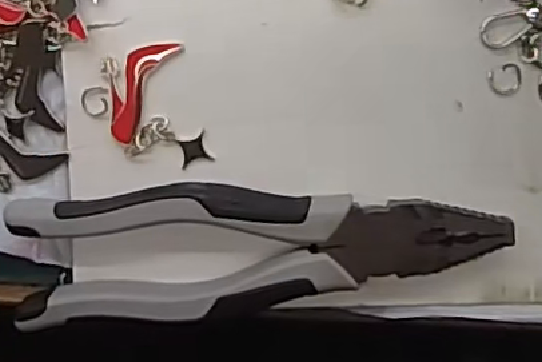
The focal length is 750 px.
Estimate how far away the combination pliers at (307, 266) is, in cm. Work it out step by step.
Edge pixels: (56, 288), (516, 238)
True size across the view ≈ 18.5 cm
Apparent size = sqrt((516 - 56)^2 + (288 - 238)^2) = 463 px
Distance = focal length * true size / apparent size = 750 * 18.5 / 463 = 30.0 cm
